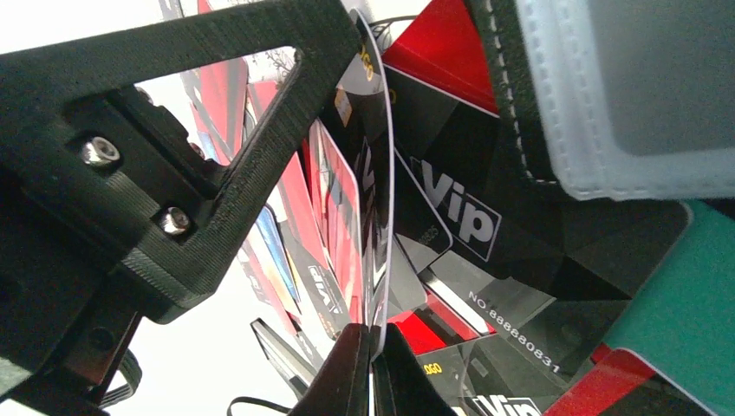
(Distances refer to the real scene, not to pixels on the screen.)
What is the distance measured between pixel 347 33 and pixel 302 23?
0.035 feet

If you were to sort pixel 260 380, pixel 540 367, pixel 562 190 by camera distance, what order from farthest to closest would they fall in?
pixel 260 380, pixel 540 367, pixel 562 190

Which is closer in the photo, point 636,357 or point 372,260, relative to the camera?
point 636,357

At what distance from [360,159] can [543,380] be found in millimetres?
78

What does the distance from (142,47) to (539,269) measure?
0.094m

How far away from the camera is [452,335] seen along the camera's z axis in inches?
4.68

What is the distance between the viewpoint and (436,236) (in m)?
0.102

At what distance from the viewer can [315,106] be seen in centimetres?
9.3

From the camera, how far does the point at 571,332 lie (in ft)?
0.257

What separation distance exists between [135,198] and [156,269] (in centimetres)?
1.7

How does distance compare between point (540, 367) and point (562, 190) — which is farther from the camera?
point (540, 367)

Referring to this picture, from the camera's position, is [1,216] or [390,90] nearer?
[1,216]

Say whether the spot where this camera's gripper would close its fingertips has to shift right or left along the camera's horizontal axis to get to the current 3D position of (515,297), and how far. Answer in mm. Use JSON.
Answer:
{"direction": "right", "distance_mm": 32}

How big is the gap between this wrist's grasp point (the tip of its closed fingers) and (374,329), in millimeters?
10

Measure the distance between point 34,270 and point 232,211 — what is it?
0.130 feet

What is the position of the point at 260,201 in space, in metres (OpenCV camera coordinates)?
(-0.028, -0.003, 0.096)

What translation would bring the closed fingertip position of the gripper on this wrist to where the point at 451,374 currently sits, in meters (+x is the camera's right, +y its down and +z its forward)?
(0.027, 0.024, 0.036)

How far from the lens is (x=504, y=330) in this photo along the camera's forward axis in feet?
0.315

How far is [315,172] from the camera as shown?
154 mm

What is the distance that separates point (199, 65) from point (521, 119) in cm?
6.8

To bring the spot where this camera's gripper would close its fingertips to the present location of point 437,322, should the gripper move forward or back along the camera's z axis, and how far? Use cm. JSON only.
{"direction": "forward", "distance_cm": 2.7}

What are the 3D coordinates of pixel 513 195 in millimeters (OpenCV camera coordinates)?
(29, -3, 76)

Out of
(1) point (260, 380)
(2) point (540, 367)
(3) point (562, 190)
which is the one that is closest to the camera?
(3) point (562, 190)

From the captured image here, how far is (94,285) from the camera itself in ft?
0.269

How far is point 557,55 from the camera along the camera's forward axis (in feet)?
0.156

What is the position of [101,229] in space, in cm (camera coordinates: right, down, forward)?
(-5.7, 0.4, 7.9)

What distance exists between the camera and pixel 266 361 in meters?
0.651
